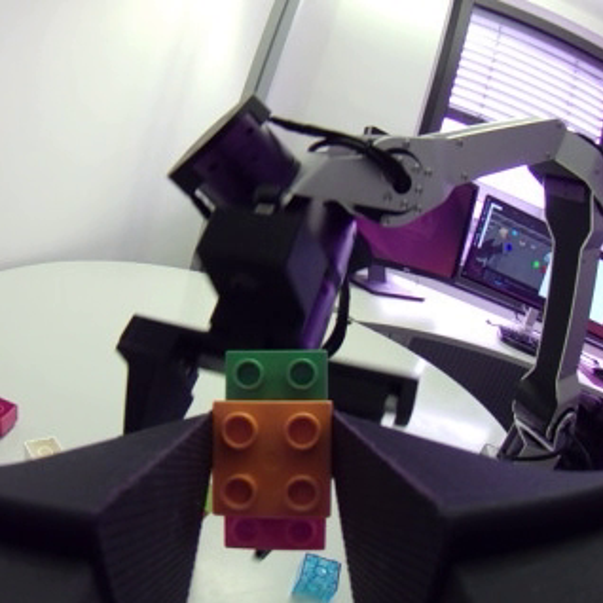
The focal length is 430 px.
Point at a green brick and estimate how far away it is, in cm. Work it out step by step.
Position in the image: (270, 376)
Opposite edges: (226, 375), (327, 375)
Size in pixels = 327 - 226 = 101 px
Physical size ≈ 2.9 cm
Distance = focal length × physical size / size in pixels = 430 × 2.9 / 101 = 12.3 cm
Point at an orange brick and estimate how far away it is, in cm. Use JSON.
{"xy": [270, 433], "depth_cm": 10.8}
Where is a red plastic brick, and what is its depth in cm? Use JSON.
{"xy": [260, 533], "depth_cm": 10.6}
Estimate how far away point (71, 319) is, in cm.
61.9
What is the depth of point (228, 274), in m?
0.186
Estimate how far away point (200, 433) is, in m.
0.099
